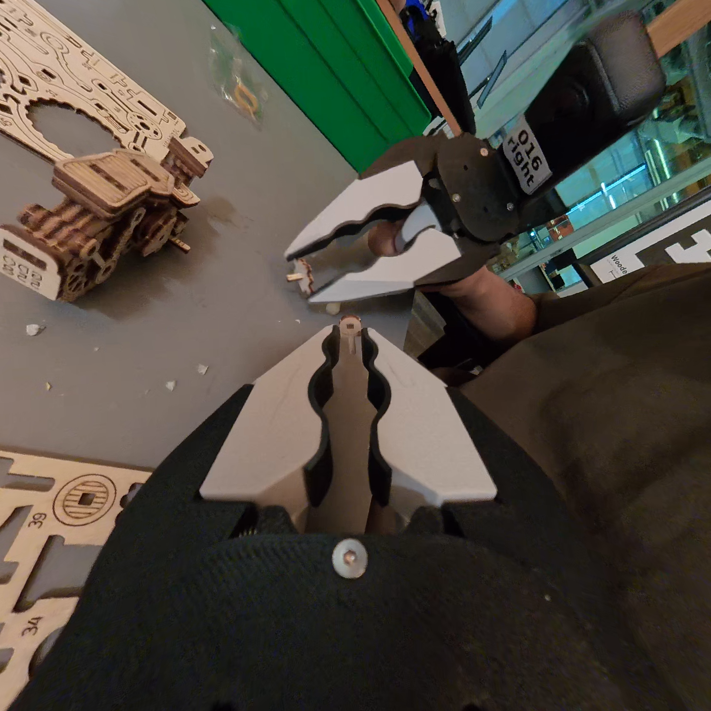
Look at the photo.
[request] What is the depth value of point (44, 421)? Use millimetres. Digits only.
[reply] 93
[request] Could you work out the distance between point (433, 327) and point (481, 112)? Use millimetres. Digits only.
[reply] 5966
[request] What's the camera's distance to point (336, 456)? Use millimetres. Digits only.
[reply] 172
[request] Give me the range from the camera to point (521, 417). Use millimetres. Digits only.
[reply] 248
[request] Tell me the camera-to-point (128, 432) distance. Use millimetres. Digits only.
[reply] 107
